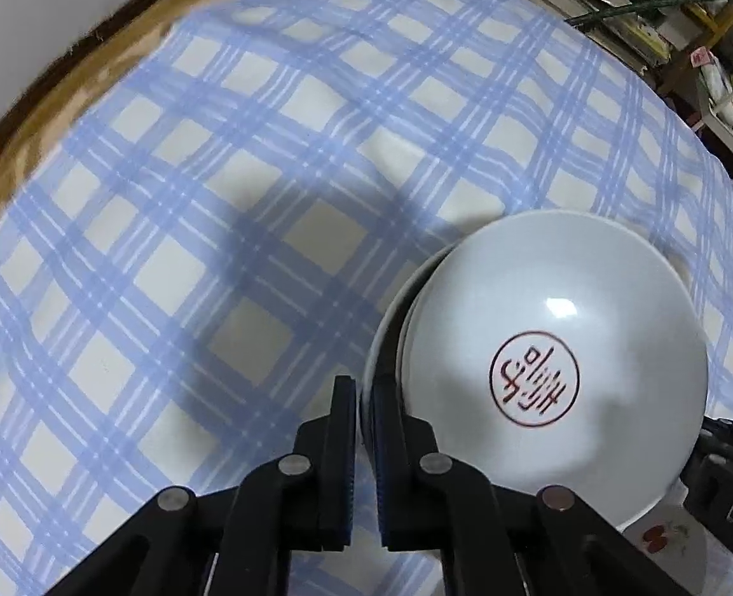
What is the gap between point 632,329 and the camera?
13.7 centimetres

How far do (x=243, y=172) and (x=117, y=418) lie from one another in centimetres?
13.3

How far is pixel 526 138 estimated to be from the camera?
0.212 meters

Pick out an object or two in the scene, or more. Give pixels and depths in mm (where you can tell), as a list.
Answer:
- bowl (555,357): 148 mm
- white plate (383,319)
- checked desk (183,192): 176 mm

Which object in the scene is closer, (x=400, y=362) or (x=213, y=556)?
(x=213, y=556)

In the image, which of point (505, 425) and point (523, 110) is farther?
point (523, 110)

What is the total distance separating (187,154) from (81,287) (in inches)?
3.50

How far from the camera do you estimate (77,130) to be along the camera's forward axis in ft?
0.612

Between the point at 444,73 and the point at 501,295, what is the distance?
6.33 inches

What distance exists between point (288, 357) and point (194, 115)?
5.79 inches

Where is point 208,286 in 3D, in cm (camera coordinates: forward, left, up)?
(16.6, 7.1, 0.5)

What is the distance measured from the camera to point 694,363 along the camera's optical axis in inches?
4.37

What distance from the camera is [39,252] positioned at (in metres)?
0.167

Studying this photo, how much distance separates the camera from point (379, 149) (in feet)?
0.627

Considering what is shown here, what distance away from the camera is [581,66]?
0.245m

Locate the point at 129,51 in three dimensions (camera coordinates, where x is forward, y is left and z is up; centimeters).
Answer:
(22.4, 19.0, 19.5)

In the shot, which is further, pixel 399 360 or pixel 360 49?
pixel 360 49

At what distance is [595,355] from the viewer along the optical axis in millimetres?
145
